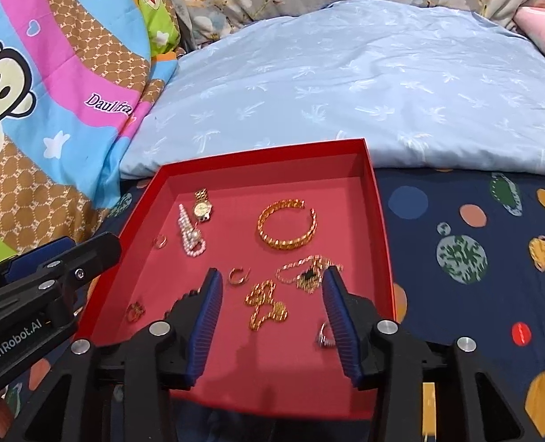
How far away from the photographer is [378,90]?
346 millimetres

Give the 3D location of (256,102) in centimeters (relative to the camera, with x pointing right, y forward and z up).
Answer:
(-2.4, 39.3, 18.1)

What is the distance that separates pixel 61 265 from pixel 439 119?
371mm

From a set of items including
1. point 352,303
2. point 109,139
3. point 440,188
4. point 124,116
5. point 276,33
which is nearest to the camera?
point 352,303

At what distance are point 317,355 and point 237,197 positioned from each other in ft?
0.639

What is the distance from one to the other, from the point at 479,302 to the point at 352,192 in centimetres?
16.6

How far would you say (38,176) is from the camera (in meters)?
0.320

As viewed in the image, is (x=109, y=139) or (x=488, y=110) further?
(x=109, y=139)

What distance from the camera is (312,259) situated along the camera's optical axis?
235 mm

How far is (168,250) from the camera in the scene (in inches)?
11.11

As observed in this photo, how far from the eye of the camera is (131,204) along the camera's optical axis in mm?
369

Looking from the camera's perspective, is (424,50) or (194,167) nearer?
(194,167)

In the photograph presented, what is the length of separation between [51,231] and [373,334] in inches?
16.19

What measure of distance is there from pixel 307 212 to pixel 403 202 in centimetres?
9.8

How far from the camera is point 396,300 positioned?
0.191m

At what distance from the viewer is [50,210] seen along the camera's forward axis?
1.037 ft

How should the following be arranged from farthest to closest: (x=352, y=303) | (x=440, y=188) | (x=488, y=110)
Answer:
(x=488, y=110) > (x=440, y=188) > (x=352, y=303)

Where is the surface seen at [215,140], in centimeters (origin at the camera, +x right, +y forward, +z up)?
(-7.4, 34.2, 10.4)

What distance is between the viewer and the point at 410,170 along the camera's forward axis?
277 mm

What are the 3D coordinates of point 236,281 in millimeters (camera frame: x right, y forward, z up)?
(-31, 235, -53)

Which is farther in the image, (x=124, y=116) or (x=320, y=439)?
(x=124, y=116)

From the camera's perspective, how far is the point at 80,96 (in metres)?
0.411

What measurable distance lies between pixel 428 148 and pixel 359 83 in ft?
0.599
